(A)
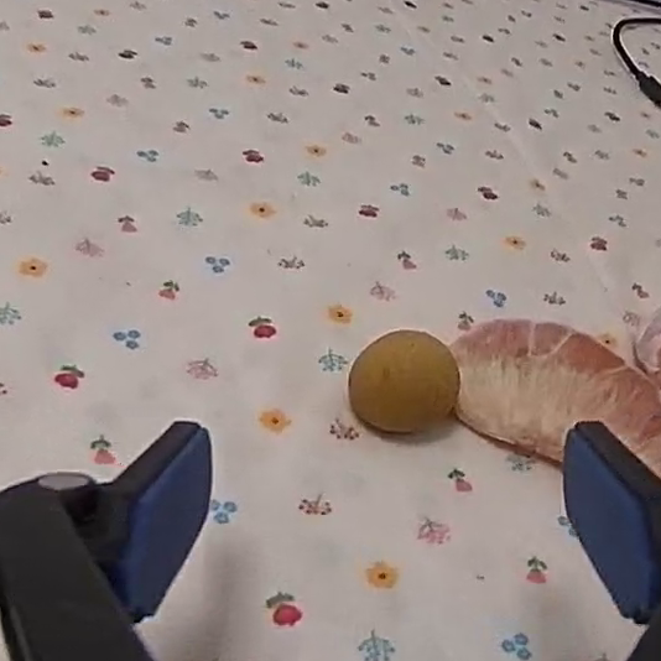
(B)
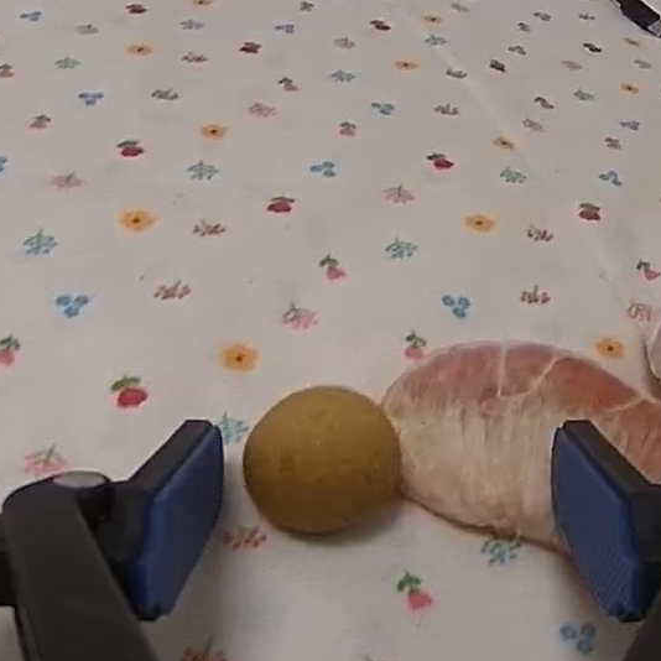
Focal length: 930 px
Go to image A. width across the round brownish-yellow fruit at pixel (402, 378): 2.9 centimetres
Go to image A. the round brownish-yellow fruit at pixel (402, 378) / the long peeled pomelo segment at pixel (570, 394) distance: 4.9 centimetres
